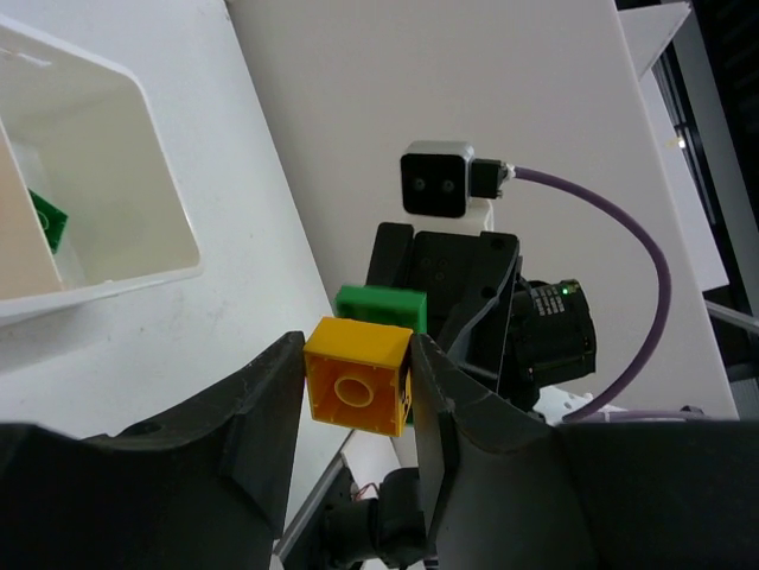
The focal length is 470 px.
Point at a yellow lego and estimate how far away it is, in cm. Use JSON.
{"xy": [357, 361], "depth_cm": 13.9}
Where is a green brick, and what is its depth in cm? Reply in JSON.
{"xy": [381, 305], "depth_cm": 17.8}
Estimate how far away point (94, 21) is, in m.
0.422
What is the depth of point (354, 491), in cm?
61.4
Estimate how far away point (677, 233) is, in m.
0.673
